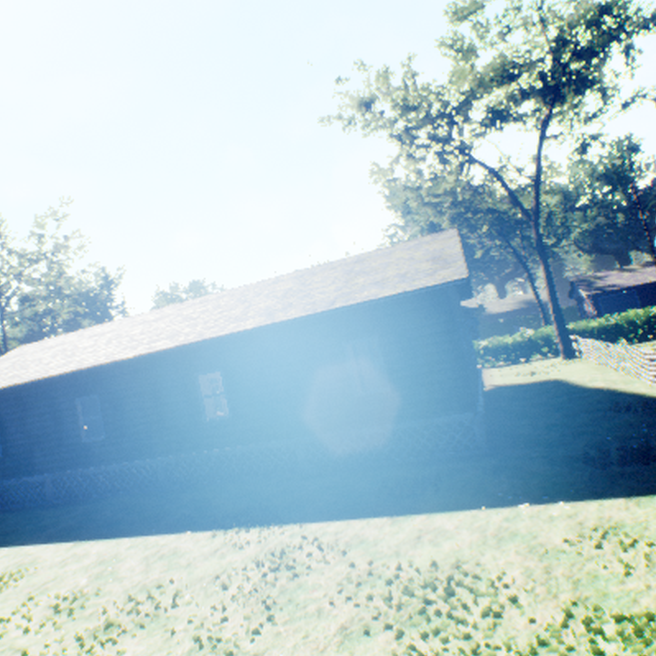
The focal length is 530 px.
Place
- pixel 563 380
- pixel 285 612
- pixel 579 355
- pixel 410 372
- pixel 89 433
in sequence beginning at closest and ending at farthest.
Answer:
pixel 285 612, pixel 410 372, pixel 563 380, pixel 89 433, pixel 579 355

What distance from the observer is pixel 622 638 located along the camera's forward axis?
5978mm

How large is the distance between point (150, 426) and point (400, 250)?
34.4 ft

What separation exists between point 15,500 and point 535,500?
59.5 ft

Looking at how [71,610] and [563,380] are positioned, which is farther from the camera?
[563,380]

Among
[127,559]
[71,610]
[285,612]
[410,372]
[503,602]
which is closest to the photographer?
[503,602]

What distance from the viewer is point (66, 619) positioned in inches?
335

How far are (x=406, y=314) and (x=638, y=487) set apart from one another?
6.55 meters

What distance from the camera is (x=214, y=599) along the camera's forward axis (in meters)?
8.39

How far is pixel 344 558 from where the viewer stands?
9217 mm

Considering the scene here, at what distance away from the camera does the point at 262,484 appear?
1565 cm

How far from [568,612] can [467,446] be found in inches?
367

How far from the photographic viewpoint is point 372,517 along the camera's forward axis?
436 inches

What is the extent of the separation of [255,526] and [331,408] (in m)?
4.71

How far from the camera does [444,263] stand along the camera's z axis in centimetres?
1515

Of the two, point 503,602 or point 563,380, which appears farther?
point 563,380

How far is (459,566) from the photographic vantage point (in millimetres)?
8118

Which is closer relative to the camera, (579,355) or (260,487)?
(260,487)

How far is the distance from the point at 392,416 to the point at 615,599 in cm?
857

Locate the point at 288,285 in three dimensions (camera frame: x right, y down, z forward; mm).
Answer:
(-1537, -1560, 18992)

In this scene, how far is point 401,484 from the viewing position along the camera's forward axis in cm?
1310

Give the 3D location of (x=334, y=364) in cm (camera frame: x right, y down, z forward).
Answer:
(8, 103, 1557)

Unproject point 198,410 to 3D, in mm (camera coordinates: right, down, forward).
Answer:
(-4280, 2652, 16758)
